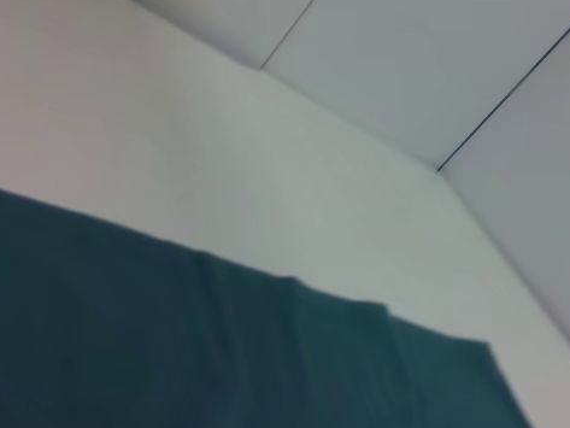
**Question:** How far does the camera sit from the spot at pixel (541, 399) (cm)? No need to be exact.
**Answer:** About 73 cm.

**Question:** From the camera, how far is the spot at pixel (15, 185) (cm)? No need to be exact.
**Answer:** About 44 cm.

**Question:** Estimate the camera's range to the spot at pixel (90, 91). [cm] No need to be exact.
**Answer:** About 60 cm.

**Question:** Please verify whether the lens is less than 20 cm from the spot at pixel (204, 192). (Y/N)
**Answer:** N.

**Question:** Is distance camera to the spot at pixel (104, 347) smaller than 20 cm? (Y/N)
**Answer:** N.

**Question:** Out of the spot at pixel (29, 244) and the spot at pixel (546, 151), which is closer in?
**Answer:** The spot at pixel (29, 244).

